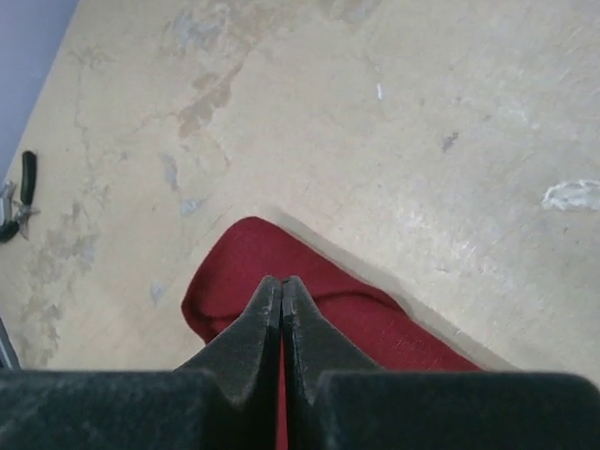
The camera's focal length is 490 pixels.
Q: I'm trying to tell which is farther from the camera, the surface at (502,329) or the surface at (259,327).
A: the surface at (502,329)
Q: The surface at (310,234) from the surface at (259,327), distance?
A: roughly 18.3 centimeters
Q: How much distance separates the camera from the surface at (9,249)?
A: roughly 52.9 centimeters
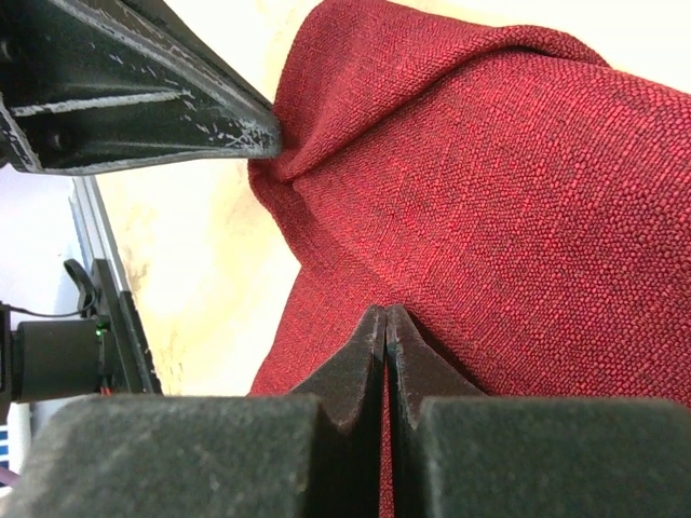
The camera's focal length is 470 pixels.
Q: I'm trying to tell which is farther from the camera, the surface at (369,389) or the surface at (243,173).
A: the surface at (243,173)
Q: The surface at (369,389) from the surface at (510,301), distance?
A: roughly 4.7 centimeters
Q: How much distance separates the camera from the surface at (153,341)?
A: roughly 36.3 centimeters
